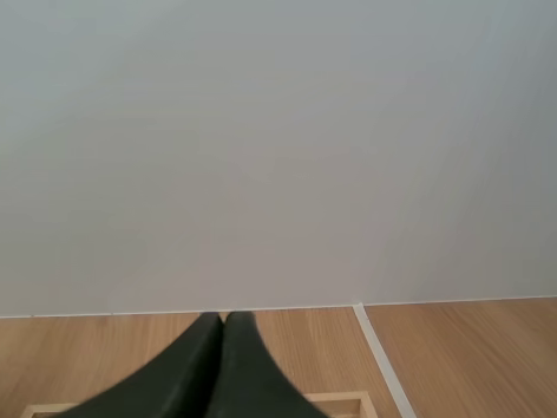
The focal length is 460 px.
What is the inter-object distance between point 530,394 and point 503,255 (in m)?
0.160

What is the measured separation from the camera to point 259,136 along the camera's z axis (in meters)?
0.420

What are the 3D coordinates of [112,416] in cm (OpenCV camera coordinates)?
(-2.2, 2.8, 6.0)

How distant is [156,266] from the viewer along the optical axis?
469mm

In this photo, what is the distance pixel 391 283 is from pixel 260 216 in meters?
0.169

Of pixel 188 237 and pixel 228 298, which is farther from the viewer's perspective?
pixel 228 298

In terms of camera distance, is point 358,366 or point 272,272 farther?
point 272,272

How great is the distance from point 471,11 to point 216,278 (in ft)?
1.139

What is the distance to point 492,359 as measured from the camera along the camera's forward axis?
43.3 centimetres

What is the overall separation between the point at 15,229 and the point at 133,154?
0.143m

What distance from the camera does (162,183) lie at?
1.419 feet

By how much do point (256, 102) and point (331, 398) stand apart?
255mm

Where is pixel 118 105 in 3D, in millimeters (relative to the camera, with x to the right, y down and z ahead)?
(-139, -90, 397)

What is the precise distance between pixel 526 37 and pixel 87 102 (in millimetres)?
389

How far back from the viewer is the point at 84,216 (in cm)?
44.0

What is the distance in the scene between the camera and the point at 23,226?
43.8cm

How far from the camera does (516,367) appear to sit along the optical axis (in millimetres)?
424

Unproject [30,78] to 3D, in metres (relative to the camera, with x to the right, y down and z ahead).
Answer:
(-0.209, -0.110, 0.380)

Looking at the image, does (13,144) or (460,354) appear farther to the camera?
(460,354)

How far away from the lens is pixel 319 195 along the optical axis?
45.2 cm

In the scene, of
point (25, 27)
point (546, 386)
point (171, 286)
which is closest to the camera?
point (25, 27)

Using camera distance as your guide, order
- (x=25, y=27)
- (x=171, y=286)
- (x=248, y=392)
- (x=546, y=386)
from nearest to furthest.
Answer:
(x=248, y=392) < (x=25, y=27) < (x=546, y=386) < (x=171, y=286)

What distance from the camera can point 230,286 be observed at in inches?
19.26
